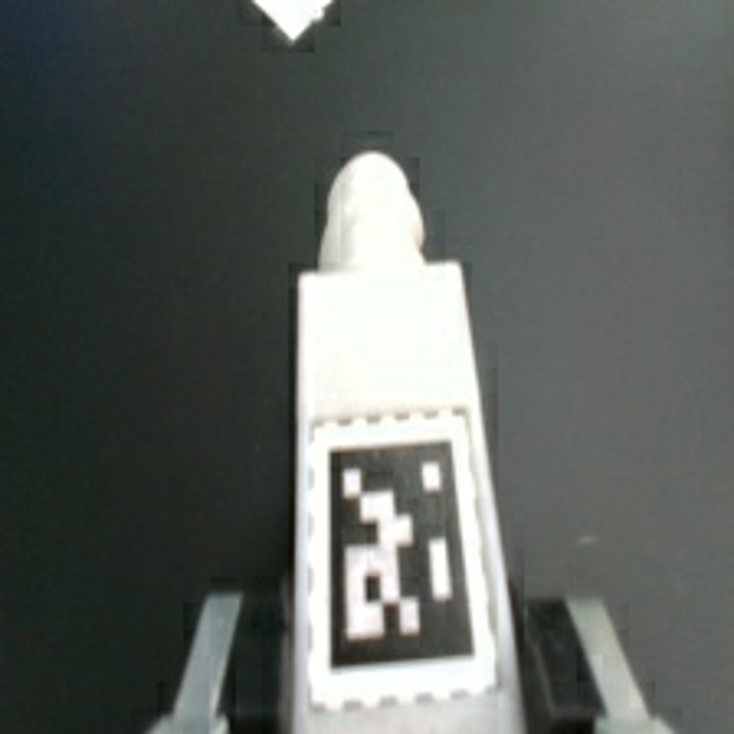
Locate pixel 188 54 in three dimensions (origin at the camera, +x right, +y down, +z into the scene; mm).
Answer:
(-59, -56, 168)

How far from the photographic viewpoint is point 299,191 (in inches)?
5.81

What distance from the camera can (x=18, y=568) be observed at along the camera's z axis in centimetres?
10.6

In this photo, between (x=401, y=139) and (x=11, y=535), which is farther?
(x=401, y=139)

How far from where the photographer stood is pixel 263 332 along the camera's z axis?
0.13 metres

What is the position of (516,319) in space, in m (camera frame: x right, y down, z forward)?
(0.037, -0.006, 0.134)

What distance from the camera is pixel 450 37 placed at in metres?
0.18

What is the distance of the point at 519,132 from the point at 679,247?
0.05 m

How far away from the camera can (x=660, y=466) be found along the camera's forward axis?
0.12m

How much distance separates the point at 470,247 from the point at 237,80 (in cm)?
8.0

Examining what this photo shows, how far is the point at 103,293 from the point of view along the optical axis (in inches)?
5.19

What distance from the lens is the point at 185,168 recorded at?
0.15 m

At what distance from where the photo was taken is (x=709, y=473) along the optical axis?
0.12 meters

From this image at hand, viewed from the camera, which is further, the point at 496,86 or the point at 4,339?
the point at 496,86

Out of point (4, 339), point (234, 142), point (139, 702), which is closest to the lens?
point (139, 702)

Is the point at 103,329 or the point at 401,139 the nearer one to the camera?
the point at 103,329

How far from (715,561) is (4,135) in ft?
0.65

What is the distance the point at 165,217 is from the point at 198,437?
4.3 cm

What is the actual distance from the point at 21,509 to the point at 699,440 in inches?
6.06

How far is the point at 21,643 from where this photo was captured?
101 millimetres

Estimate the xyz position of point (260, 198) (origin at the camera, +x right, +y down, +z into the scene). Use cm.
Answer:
(-3.2, -2.6, 14.6)

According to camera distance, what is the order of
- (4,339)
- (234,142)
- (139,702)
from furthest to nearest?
(234,142)
(4,339)
(139,702)

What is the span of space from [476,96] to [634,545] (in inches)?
3.58
